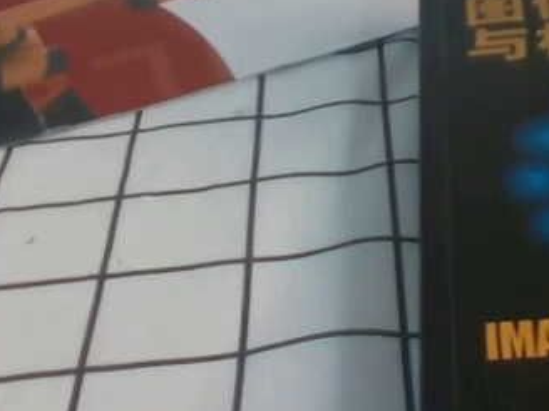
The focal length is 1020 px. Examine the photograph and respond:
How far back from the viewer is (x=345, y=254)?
32.1cm

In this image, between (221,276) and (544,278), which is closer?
(544,278)

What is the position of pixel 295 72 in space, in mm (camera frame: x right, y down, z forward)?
(8, -53, 410)

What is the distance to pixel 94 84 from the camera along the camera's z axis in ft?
1.41

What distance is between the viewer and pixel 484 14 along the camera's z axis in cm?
35.7

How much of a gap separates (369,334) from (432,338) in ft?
0.15

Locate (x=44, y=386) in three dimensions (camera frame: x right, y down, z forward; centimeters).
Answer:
(-6.8, 5.4, 30.3)

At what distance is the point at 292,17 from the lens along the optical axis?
0.44 meters

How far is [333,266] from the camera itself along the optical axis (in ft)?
1.04

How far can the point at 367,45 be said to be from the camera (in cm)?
41.5

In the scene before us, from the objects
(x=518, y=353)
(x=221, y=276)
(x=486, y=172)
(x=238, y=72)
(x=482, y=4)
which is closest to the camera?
(x=518, y=353)

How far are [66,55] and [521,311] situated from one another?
0.27 meters

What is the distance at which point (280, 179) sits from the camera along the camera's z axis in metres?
0.36

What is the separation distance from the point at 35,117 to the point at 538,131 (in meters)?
0.21

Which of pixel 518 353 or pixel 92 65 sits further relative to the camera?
pixel 92 65

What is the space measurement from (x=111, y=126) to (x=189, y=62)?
1.86 inches

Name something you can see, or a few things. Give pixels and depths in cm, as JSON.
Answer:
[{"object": "brochure", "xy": [76, 12], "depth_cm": 47.9}]

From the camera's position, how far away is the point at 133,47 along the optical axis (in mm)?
447
